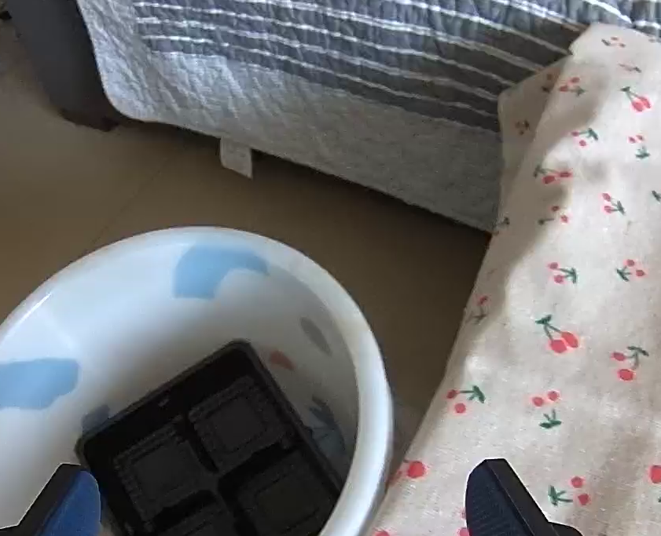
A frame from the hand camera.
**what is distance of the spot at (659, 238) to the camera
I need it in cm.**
21.4

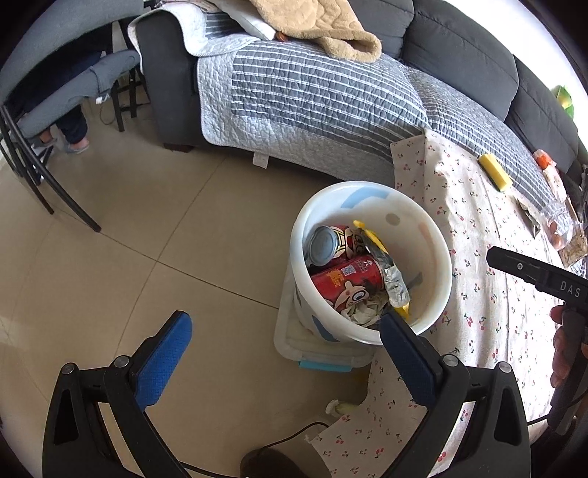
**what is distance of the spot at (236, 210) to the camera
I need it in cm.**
57.9

